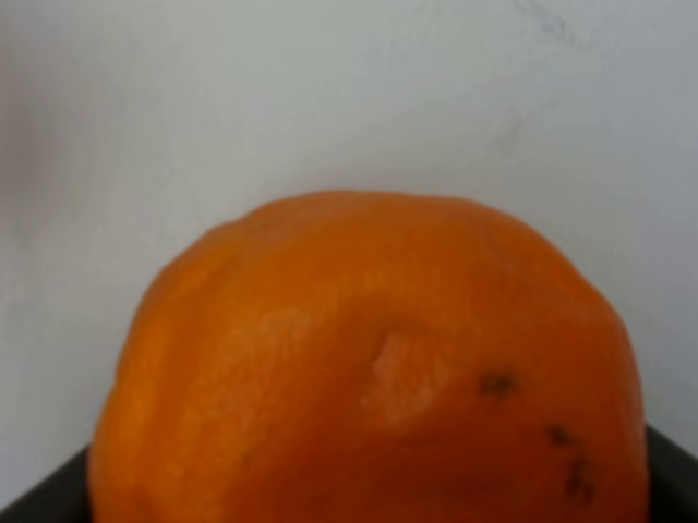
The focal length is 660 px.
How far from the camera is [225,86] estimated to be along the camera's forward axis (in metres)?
0.118

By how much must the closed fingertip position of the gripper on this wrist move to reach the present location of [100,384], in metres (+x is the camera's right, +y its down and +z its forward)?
(-0.052, -0.006, 0.011)

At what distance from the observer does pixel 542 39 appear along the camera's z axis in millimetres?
118

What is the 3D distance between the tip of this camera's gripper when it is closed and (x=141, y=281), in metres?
0.050

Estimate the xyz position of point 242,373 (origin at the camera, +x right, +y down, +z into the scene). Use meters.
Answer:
(-0.012, 0.012, 0.071)

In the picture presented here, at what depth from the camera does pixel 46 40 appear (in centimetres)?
11.6

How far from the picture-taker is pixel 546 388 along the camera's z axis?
0.246 ft

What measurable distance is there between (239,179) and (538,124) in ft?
0.182

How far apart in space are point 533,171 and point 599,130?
1.4cm

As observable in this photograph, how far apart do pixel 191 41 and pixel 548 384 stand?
0.273ft

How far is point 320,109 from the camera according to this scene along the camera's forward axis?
0.391 ft

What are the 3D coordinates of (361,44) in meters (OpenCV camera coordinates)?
(0.002, -0.039, 0.117)

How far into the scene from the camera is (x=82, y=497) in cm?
11.0

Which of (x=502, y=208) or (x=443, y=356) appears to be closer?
(x=443, y=356)

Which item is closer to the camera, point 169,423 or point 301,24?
point 169,423

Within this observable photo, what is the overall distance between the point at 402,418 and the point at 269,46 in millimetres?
74

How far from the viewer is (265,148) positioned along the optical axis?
0.394 ft

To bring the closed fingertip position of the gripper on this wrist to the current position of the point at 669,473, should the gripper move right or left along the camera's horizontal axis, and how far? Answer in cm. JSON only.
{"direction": "right", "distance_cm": 4.9}

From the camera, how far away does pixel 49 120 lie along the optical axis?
0.390 feet

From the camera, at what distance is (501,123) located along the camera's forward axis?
0.399 ft

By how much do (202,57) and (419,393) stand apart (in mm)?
76

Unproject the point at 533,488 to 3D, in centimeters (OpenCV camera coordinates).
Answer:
(2.0, 2.5, 7.5)

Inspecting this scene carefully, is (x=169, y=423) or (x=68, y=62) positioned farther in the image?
(x=68, y=62)
